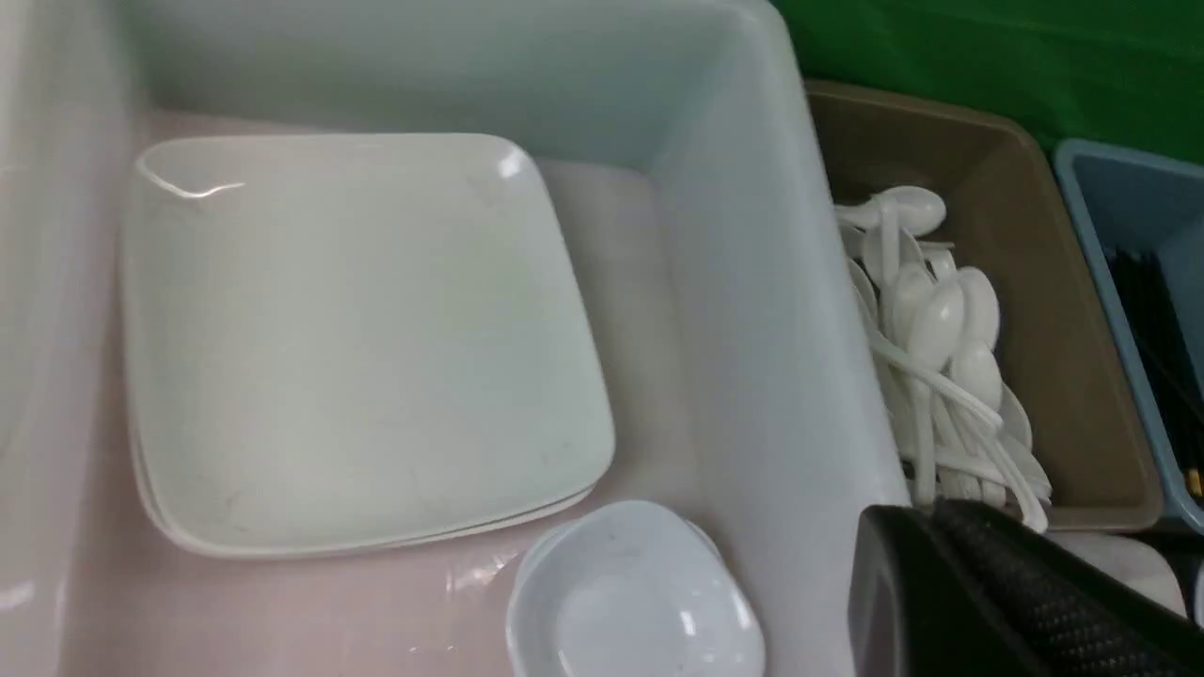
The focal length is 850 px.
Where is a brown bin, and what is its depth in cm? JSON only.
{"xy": [1082, 357], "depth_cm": 59.6}
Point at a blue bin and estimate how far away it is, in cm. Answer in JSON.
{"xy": [1110, 226], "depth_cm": 76.0}
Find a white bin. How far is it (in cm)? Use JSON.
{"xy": [781, 283], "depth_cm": 46.5}
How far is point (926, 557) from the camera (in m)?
0.100
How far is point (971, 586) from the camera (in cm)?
9.6
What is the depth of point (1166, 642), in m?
0.084
